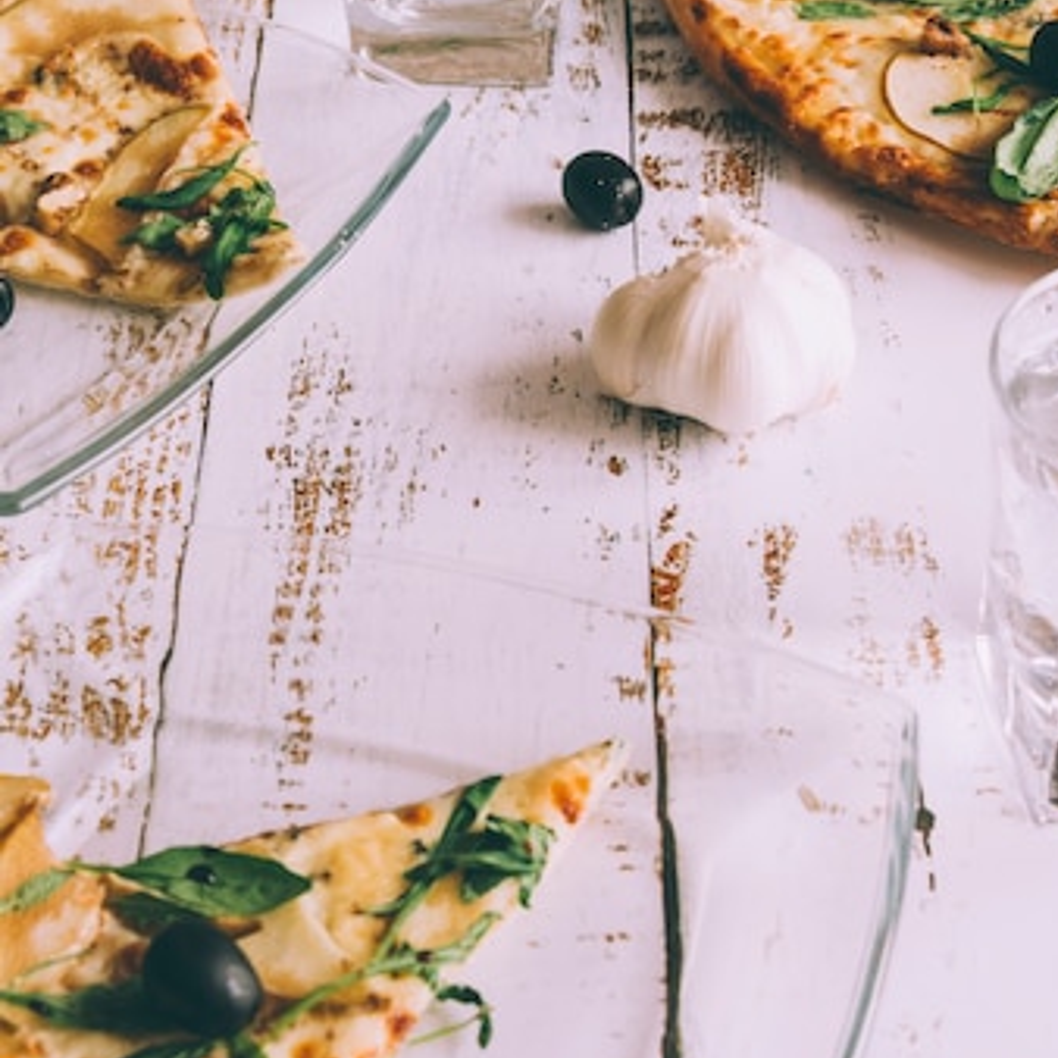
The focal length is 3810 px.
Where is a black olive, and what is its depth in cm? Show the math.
Pixel: (201, 978)
Endpoints: (158, 934), (245, 1025)
Apparent size = √((245 − 158)² + (1025 − 934)²) = 126 px
Actual size ≈ 2.1 cm
Distance = focal length × actual size ÷ apparent size = 3810 × 2.1 ÷ 126 = 63.5 cm
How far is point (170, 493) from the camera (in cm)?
76.1
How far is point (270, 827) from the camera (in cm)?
66.9
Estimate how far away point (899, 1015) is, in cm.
65.9
